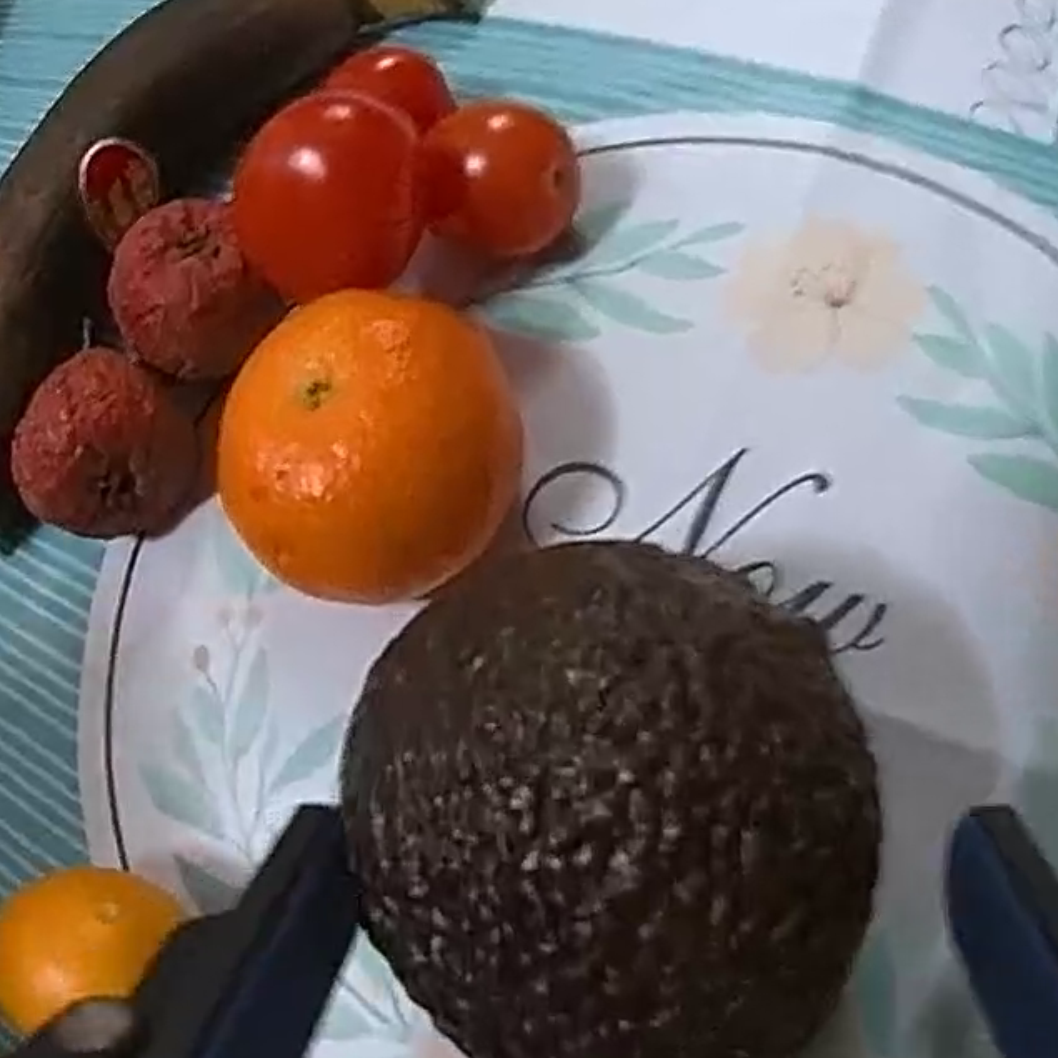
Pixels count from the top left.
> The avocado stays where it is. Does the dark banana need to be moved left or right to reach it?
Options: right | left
right
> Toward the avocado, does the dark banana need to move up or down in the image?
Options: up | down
down
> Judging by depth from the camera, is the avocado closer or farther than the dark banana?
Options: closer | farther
closer
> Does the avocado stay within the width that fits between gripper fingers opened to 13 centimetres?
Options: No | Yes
Yes
